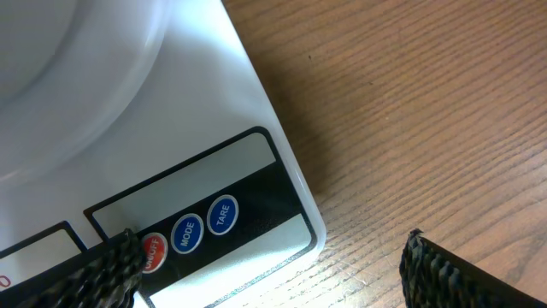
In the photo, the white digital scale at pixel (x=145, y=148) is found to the left of the gripper.
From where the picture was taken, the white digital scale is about 9.3 cm away.
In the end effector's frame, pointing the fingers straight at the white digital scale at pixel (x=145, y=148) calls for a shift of 4.3 cm left and 3.3 cm up.
